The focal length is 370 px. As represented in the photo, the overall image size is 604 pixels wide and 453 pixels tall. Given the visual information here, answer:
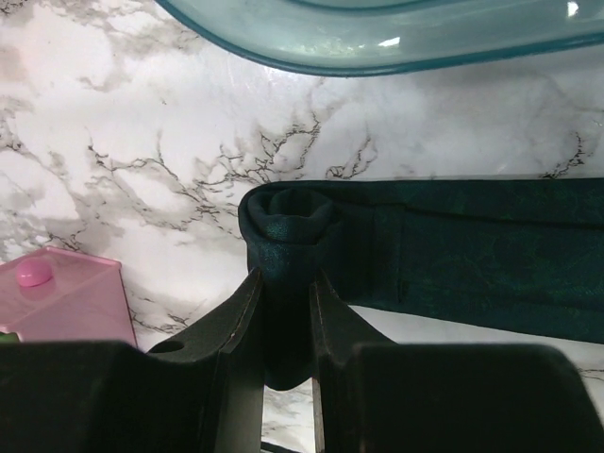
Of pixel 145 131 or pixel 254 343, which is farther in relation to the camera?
pixel 145 131

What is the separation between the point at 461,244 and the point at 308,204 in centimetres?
6.8

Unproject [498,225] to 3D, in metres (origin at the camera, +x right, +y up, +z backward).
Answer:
(0.078, 0.002, -0.147)

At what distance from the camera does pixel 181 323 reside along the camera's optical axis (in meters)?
0.254

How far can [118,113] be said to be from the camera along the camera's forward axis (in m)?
0.205

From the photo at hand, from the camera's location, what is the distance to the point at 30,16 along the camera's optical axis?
0.661 ft

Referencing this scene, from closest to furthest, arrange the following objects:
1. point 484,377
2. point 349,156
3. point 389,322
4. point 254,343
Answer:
point 484,377 < point 254,343 < point 349,156 < point 389,322

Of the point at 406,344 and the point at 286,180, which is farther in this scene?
the point at 286,180

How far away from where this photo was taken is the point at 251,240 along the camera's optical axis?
0.426 feet

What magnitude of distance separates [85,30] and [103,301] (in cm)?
16.3

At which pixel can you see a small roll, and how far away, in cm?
(289,219), 12.4 cm

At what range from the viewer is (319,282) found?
0.124 m

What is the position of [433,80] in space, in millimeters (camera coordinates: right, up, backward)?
(50, 59, -143)

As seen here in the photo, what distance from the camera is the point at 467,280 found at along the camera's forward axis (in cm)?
15.6

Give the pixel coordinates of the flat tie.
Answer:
(473, 254)

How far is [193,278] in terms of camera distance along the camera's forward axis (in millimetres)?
233

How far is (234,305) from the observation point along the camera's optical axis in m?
0.102

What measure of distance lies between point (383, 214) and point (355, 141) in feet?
0.114

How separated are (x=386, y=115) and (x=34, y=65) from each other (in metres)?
0.207
